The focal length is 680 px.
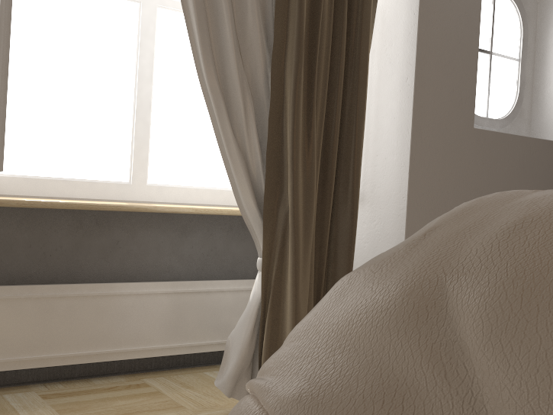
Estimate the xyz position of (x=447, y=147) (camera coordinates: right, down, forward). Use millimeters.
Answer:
(771, -271, 3087)

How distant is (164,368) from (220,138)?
4.21ft

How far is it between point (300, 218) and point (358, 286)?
2153mm

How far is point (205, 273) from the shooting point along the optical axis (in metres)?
3.41

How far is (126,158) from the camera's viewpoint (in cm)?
330

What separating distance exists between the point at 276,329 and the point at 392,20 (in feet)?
4.84

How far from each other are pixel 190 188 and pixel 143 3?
941 millimetres

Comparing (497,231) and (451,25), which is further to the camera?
(451,25)

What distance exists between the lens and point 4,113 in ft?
7.46

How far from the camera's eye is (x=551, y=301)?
37cm

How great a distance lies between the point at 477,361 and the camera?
14.5 inches

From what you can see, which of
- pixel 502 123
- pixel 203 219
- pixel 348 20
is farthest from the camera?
pixel 502 123

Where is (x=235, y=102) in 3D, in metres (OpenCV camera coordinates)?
(-0.16, -0.41, 2.62)

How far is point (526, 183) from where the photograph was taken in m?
3.45

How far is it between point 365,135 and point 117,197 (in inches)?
48.0

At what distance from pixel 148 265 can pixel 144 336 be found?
0.34 m

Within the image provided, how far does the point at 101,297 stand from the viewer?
2.98 m

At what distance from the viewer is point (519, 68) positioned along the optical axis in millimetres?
3755

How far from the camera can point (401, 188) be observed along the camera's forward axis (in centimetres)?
298

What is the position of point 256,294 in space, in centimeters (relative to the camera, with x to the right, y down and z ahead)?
(-8, 35, 271)

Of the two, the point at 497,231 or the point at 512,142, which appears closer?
the point at 497,231

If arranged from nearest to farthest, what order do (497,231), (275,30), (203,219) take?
(497,231)
(275,30)
(203,219)
